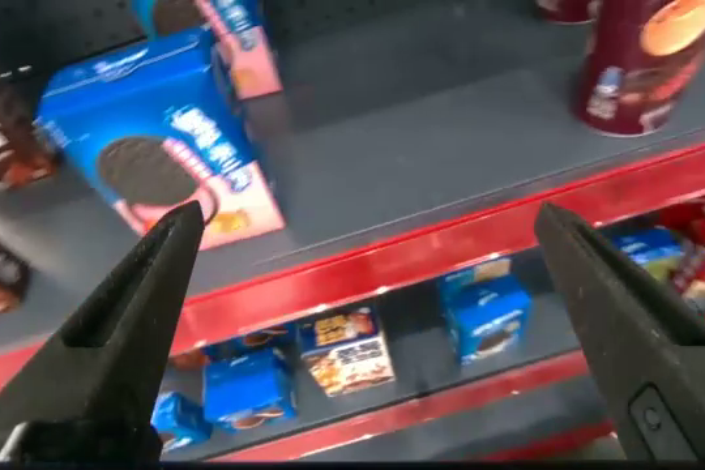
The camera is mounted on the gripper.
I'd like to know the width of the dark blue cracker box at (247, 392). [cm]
12.4 centimetres

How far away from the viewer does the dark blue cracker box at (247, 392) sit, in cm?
58.9 centimetres

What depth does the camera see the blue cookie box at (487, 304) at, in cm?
55.1 centimetres

